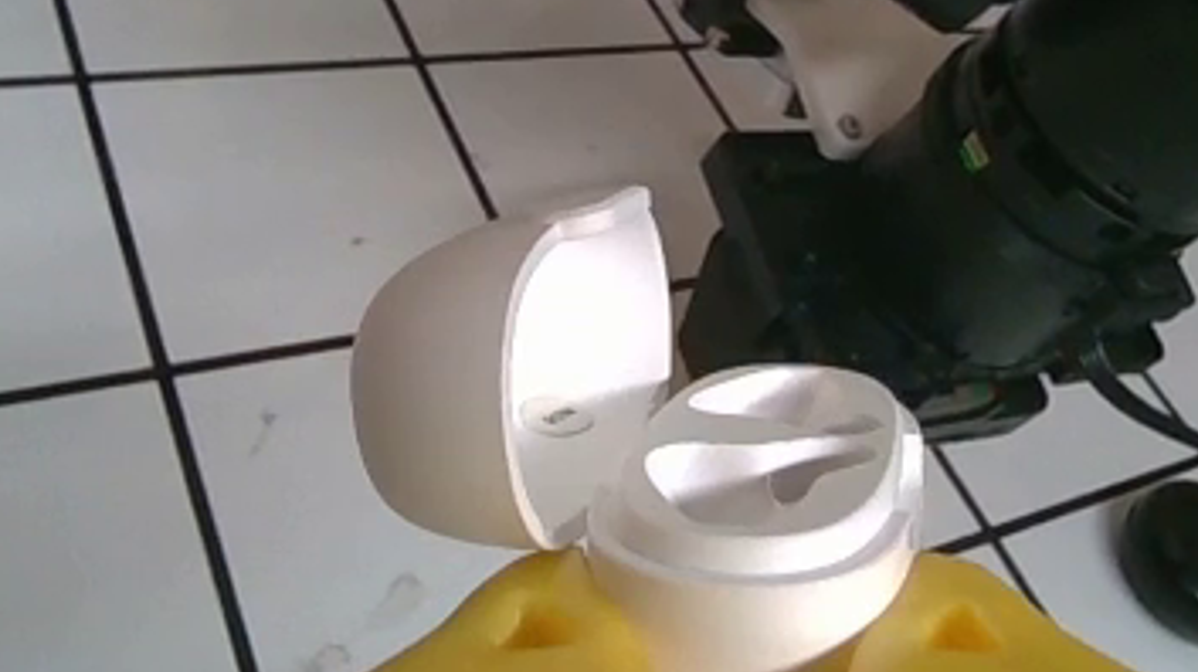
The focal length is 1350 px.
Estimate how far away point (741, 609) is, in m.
0.08
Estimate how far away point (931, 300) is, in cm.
26.7
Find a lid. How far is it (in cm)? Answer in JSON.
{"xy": [487, 442], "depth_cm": 8.1}
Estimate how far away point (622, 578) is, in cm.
8.0
